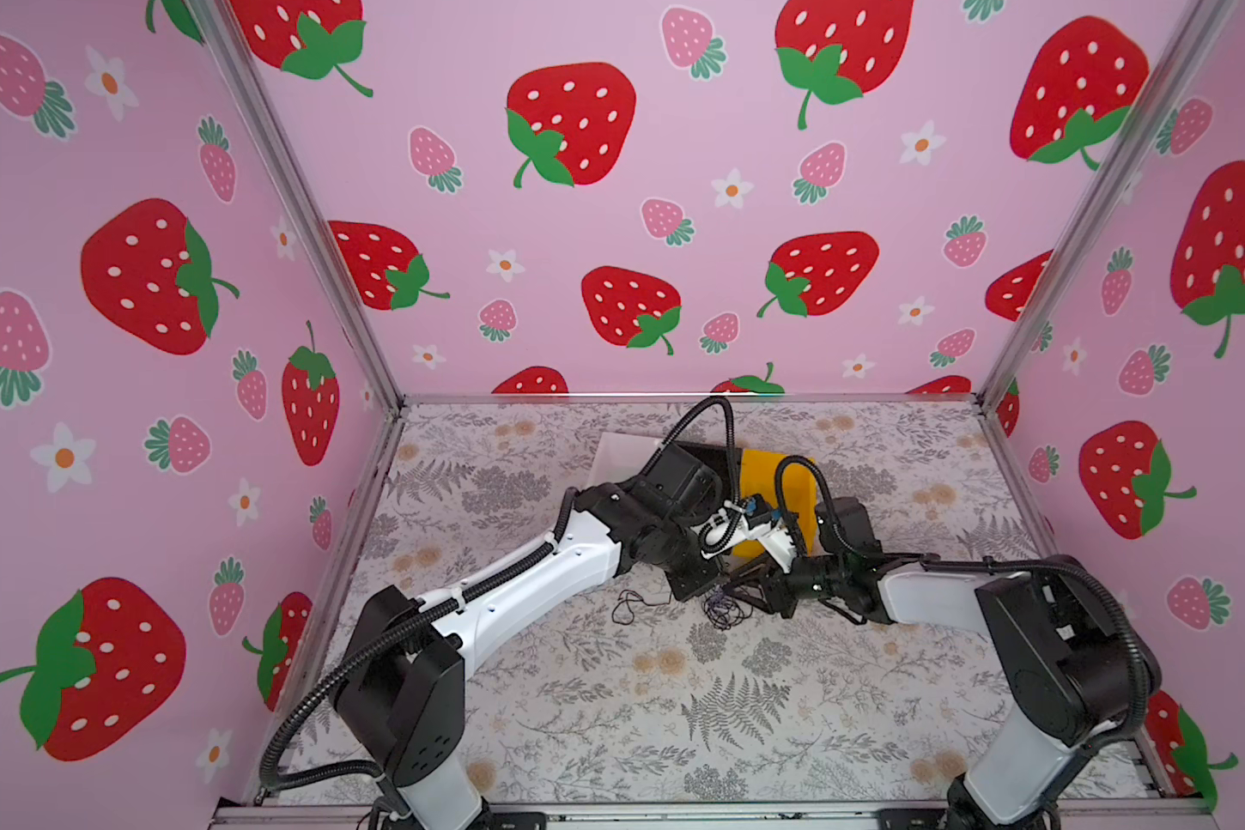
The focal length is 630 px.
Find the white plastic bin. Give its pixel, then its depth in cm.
(617, 456), 109.4 cm
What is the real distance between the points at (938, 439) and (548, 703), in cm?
83.5
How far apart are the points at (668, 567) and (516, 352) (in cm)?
63.7
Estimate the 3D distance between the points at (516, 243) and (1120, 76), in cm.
88.3
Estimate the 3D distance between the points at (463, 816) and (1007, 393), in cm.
117.0
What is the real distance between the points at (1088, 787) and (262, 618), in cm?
112.4
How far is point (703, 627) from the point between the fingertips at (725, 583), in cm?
8.2
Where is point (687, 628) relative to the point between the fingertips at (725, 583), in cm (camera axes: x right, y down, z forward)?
-5.3, 7.4, 2.9
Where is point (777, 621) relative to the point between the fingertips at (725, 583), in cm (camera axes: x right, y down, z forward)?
8.3, 6.5, 3.7
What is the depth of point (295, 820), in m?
0.787
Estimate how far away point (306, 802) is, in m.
0.789
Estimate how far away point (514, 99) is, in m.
0.858
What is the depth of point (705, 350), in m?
1.197
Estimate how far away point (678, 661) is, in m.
0.905
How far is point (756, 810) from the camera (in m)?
0.788
